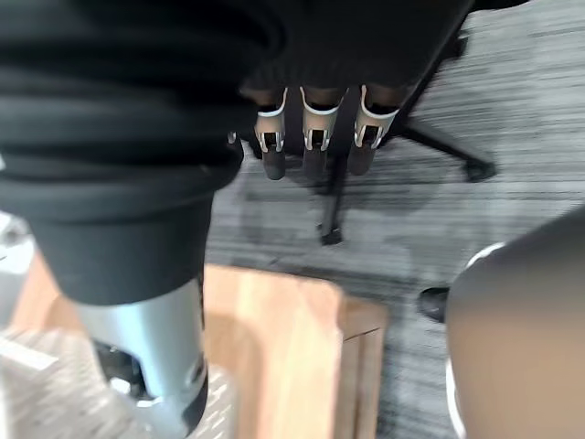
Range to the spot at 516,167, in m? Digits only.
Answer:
0.623
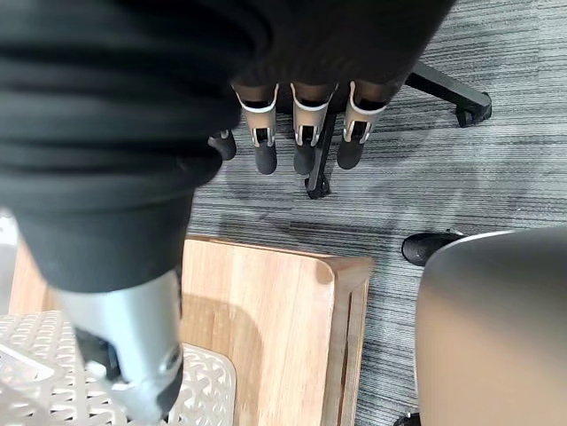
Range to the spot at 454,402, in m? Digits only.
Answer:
0.128
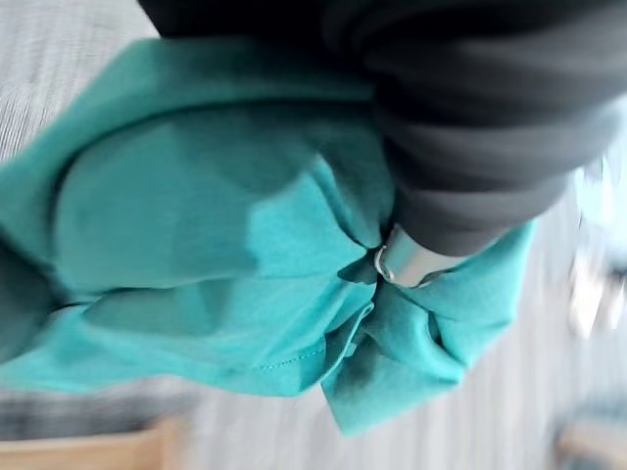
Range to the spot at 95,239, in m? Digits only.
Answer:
0.085
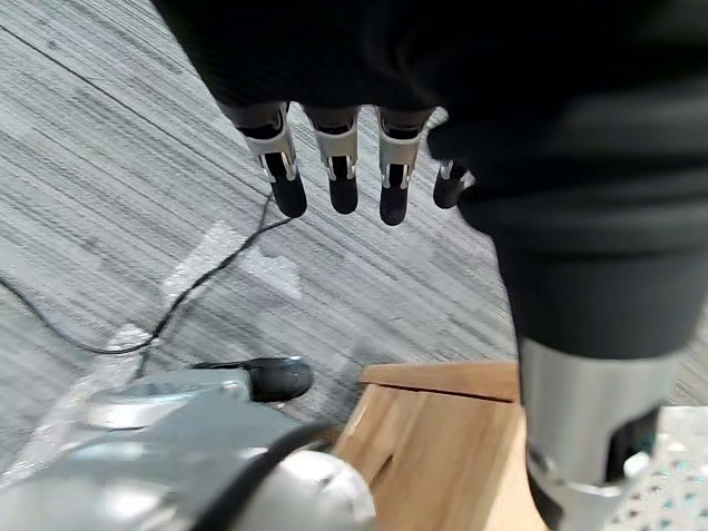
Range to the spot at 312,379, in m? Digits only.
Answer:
0.583
